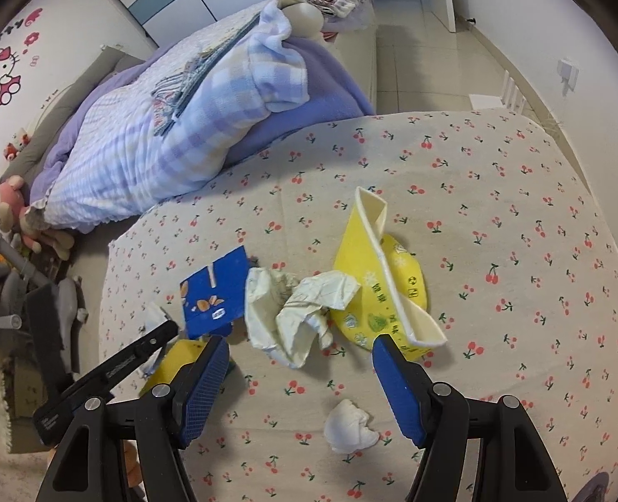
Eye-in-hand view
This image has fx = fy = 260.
1. Please report the distance between the lens and the small white tissue ball. In cm, please. Answer 'skip' if you can't see it.
15.2
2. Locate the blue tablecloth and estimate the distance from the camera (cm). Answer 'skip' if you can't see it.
skip
3. Where in the image do you see a squashed yellow paper bowl, and how far from the camera (in cm)? Answer 'skip' if you can't see it.
[383, 283], 15.2 cm
4. How far off is the folded checked blue quilt near [167, 137] from whoever took this picture, in cm? Answer 'skip' if you can't see it.
27.0
5. What depth would a depth sensor at the camera report for the crumpled paper near [300, 309], in cm? Answer 'skip' if you can't see it.
17.2
